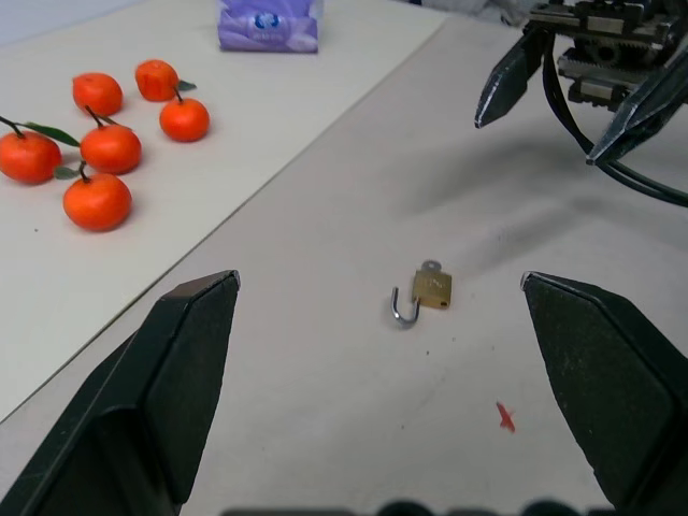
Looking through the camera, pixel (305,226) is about 295 millimeters away.
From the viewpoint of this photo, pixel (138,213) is 294 millimeters away.
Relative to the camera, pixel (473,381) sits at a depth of 218 millimeters.
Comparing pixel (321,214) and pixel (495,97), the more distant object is pixel (321,214).
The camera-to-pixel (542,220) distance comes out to 306 millimeters.
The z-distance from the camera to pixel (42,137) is 314 millimeters.
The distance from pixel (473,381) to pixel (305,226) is 148 millimeters.
